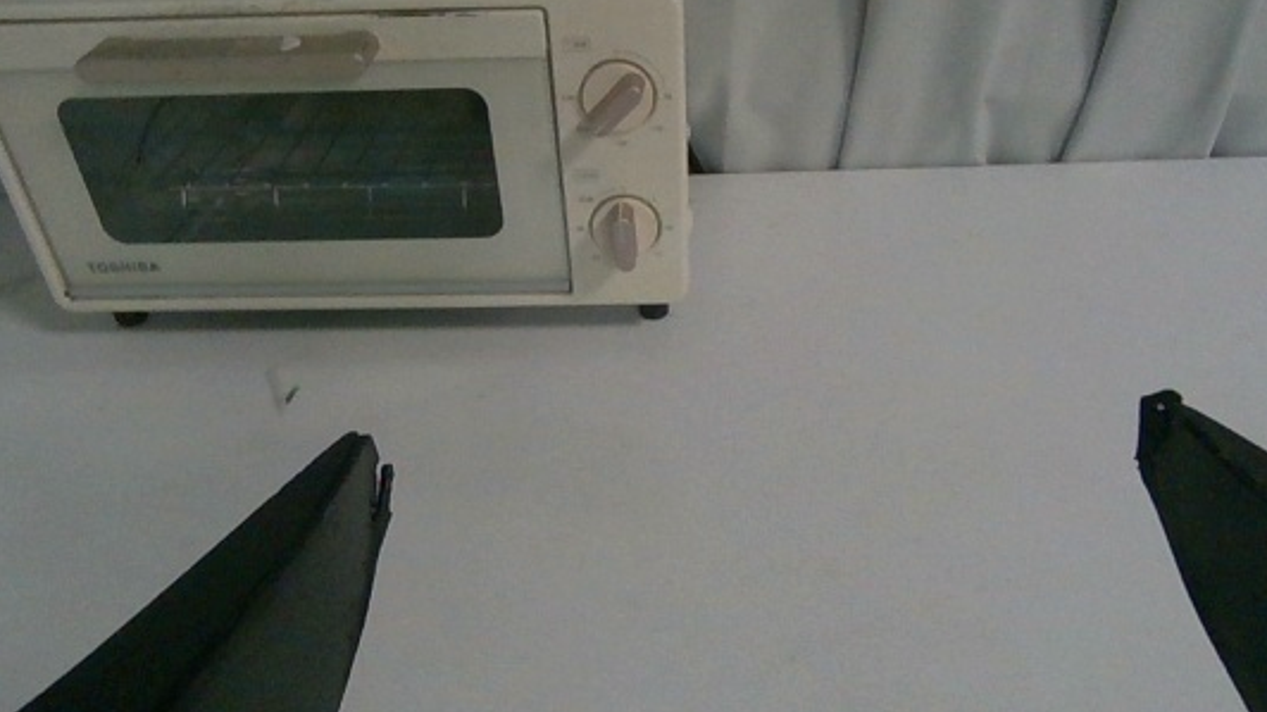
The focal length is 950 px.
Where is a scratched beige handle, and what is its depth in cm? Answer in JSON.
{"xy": [294, 60], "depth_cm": 39.8}
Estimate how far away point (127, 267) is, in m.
0.488
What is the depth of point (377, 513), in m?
0.102
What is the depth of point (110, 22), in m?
0.419
